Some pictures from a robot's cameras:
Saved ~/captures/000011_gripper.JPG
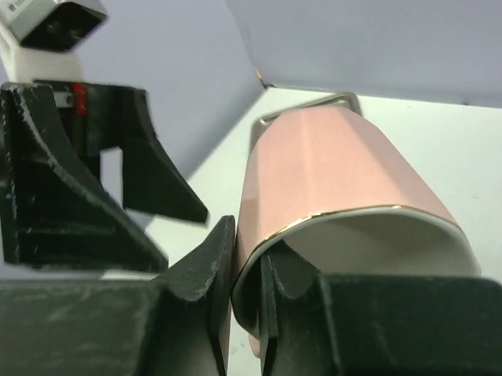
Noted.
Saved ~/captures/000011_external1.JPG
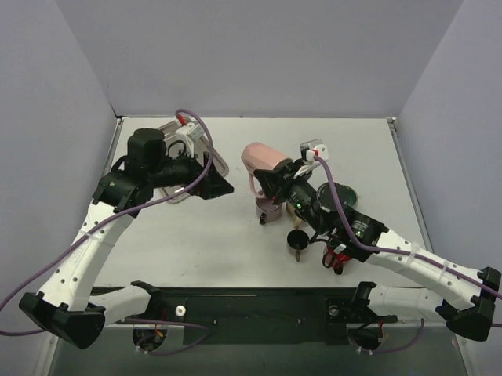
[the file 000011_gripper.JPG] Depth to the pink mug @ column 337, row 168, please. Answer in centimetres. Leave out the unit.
11.6
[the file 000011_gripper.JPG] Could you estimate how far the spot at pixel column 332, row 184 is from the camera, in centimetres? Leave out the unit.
10.9
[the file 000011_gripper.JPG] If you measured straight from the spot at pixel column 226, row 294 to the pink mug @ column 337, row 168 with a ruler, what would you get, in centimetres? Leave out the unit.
5.8
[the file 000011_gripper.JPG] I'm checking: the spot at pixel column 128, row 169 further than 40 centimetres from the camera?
No
